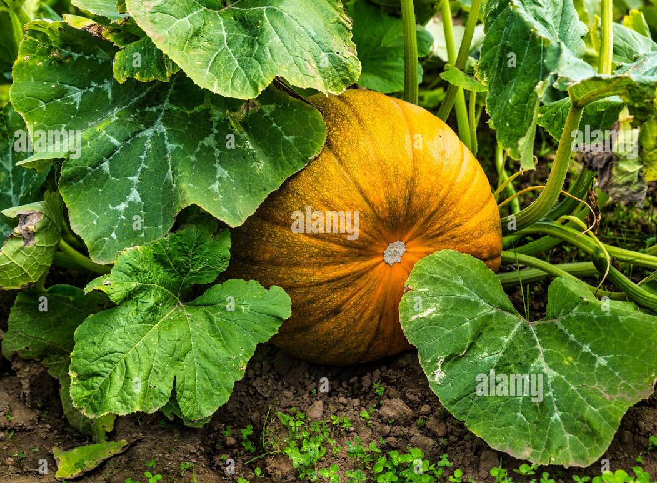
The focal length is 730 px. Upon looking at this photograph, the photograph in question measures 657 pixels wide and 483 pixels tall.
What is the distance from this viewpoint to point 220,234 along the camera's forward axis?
220cm

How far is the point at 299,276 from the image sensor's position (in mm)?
2260

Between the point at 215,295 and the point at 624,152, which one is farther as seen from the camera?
the point at 624,152

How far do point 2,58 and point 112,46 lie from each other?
1.13 meters

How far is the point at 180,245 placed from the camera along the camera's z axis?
2168mm

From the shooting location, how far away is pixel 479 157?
11.6 feet

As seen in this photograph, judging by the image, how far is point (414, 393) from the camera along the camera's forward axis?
2.34 meters

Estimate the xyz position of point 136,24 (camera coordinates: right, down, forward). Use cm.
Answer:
(-54, -61, 205)

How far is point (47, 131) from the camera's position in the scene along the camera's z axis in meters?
2.24

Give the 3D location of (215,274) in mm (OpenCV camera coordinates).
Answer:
(-336, 99, 2175)

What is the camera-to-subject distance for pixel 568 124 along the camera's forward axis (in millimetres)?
2141

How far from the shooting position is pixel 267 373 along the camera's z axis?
2.50 m

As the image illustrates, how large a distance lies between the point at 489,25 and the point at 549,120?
49 cm

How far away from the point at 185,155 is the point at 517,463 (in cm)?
133

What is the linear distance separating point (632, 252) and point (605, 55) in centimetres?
71

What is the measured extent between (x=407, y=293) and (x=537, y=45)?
0.77 metres

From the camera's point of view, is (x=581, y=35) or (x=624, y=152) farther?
(x=624, y=152)

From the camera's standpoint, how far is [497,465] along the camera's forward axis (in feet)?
6.78

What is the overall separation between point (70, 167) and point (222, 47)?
0.59m

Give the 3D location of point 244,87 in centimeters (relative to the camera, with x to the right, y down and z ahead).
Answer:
(-23, -42, 201)
